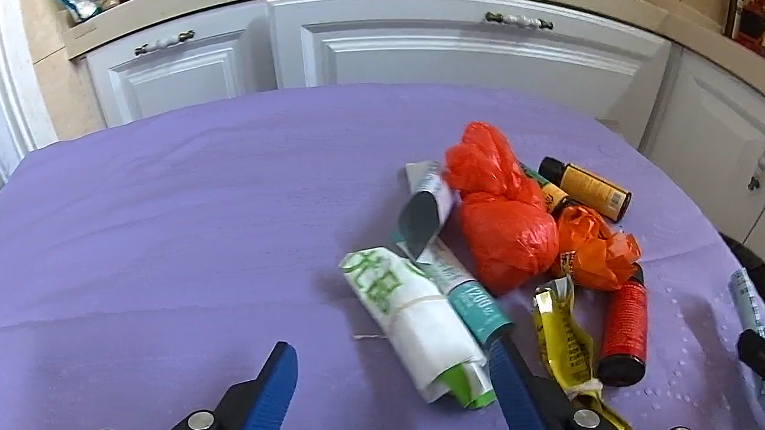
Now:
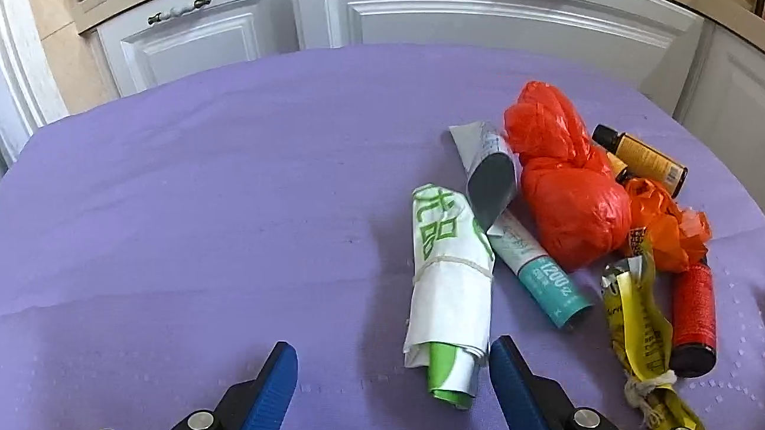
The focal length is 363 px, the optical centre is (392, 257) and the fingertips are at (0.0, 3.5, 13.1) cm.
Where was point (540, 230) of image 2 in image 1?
[474, 257]
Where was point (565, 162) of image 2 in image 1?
[498, 196]
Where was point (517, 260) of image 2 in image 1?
[446, 286]
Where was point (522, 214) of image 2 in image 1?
[456, 243]
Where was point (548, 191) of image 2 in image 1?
[479, 223]
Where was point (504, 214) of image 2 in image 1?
[436, 245]
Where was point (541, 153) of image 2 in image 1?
[476, 188]
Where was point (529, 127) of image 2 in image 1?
[464, 166]
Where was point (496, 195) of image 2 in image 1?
[424, 229]
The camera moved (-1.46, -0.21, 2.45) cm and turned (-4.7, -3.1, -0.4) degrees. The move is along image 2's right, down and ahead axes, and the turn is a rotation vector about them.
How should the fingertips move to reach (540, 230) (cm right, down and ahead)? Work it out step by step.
In image 1: (474, 257)
Lens distortion: too large to triangulate
Depth by eye ≈ 14.8 cm
Right of the camera ≈ 6.4 cm
Down from the camera ≈ -1.1 cm
From the fingertips = (right, down, depth) - fingertips = (6.4, -1.1, 14.8) - (0.0, 3.5, 13.1) = (6.4, -4.6, 1.7) cm
Between the fingers? no
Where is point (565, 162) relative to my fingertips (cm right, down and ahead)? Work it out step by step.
In image 1: (498, 196)
Lens distortion: too large to triangulate
Depth by eye ≈ 14.6 cm
Right of the camera ≈ 7.8 cm
Down from the camera ≈ -4.2 cm
From the fingertips = (right, down, depth) - fingertips = (7.8, -4.2, 14.6) - (0.0, 3.5, 13.1) = (7.8, -7.7, 1.5) cm
Between the fingers? no
